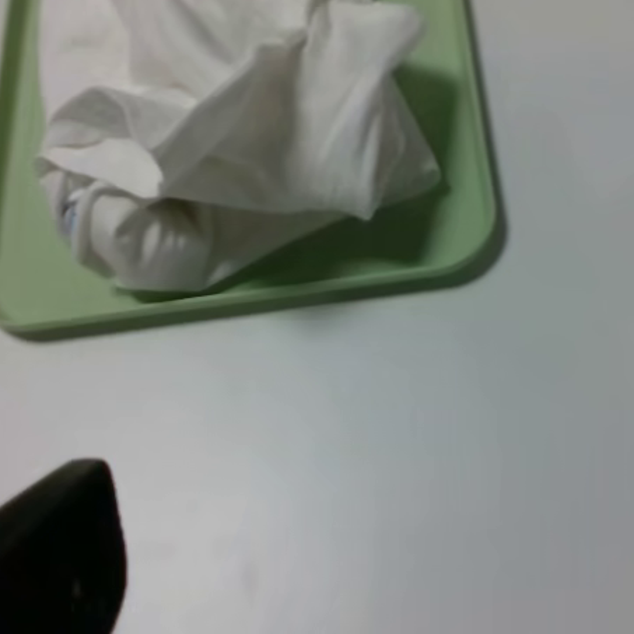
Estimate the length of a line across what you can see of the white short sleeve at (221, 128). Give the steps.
Actual span ≈ 15.8 cm
Opposite edges: (46, 128), (419, 128)
Span in pixels = 419 − 46 = 373 px
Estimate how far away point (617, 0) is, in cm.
44.9
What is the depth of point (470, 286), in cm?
40.6
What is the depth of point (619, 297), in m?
0.392
